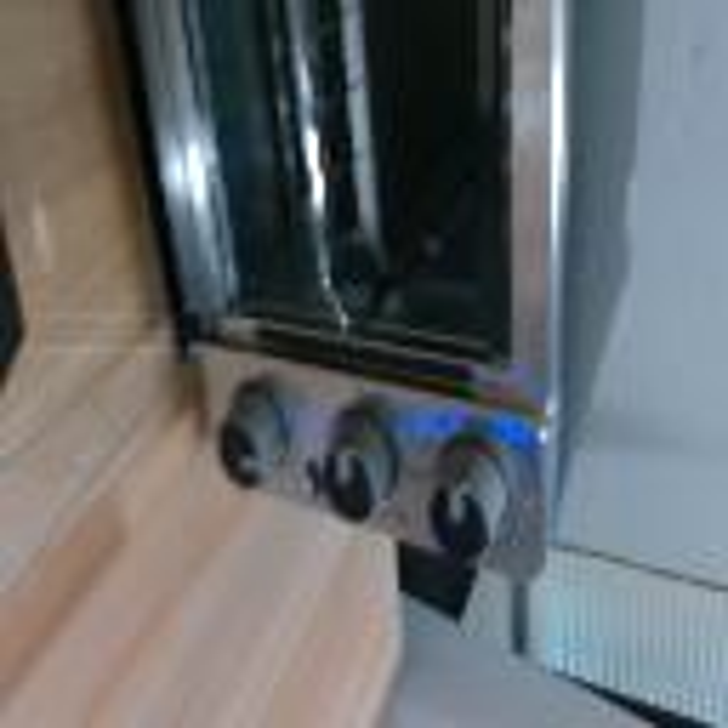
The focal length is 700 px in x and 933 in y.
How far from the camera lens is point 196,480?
1.418ft

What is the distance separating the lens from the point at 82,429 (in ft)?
1.141

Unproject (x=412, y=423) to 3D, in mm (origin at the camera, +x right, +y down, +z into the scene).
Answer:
(23, 23, 345)

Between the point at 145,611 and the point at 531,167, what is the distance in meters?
0.278

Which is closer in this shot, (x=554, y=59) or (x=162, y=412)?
(x=554, y=59)

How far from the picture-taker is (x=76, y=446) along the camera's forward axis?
345mm

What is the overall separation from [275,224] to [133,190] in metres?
0.100

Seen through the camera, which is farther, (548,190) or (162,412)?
(162,412)

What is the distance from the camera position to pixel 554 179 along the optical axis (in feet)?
0.925

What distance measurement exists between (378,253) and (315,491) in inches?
4.13

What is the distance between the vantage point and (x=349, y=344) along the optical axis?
35.9cm

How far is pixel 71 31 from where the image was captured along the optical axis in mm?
320

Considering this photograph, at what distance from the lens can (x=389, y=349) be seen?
0.348 m

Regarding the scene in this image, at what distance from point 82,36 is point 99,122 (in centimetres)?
2.9

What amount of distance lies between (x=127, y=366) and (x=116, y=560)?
3.08 inches

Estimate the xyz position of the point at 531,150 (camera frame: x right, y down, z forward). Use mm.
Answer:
(66, -63, 281)

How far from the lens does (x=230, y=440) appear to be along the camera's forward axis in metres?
0.376

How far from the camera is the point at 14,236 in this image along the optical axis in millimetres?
304

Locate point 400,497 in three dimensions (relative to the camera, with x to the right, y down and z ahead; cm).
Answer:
(1.9, 5.3, 36.3)
